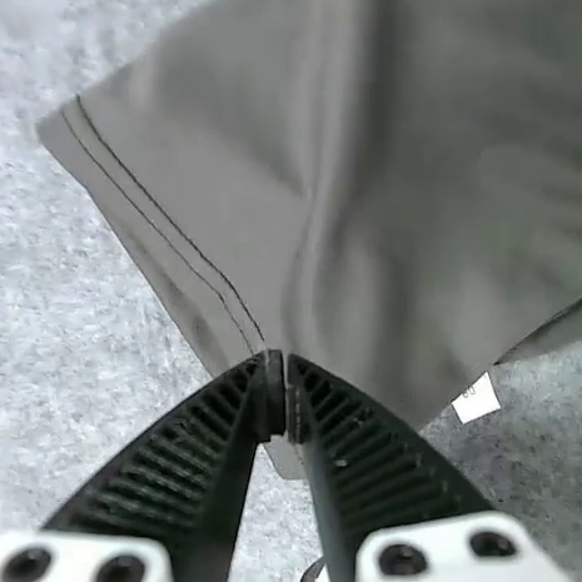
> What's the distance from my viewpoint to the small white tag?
21.7 centimetres
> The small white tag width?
1.6 centimetres
